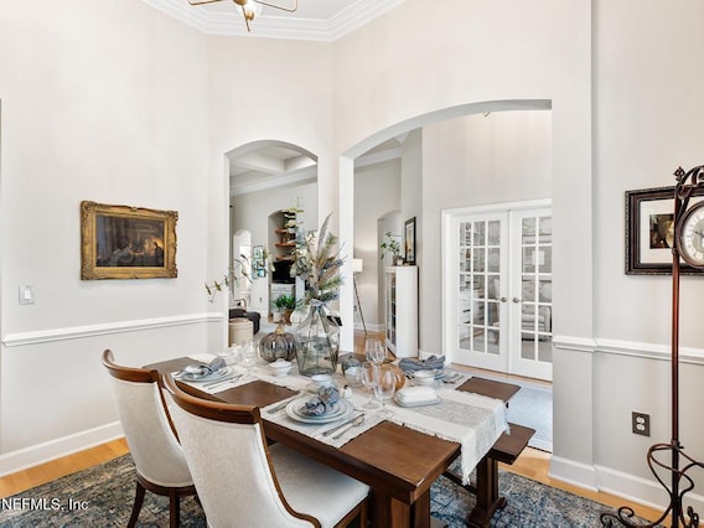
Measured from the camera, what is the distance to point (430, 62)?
3.07 m

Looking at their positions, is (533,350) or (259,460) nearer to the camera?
(259,460)

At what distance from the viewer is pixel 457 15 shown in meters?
2.92

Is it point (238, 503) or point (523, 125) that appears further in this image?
point (523, 125)

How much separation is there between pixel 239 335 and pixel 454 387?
9.50ft

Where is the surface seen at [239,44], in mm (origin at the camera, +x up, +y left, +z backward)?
(2115, 1081, -3627)

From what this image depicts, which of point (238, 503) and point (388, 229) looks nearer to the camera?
point (238, 503)

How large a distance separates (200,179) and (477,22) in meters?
2.64

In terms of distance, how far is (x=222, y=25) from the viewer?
11.6 ft

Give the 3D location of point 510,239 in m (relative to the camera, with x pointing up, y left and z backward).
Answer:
(0.30, -1.98, -4.79)

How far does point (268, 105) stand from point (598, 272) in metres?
3.12

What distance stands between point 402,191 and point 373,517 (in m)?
5.20

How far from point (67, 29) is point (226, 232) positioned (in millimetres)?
1896

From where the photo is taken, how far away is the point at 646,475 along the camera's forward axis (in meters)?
2.24

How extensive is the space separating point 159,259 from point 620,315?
11.2 feet

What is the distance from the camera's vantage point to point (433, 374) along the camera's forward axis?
74.0 inches

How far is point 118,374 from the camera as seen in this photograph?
160 centimetres

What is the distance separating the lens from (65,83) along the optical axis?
8.89 feet

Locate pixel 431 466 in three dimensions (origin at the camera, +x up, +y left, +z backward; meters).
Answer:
(-0.63, -0.25, -1.18)

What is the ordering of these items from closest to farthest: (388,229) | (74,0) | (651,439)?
(651,439) < (74,0) < (388,229)

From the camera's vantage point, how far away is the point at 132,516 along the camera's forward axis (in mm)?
1852

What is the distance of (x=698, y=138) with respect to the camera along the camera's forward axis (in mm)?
2101

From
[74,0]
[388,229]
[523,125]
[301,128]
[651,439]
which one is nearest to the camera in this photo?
[651,439]
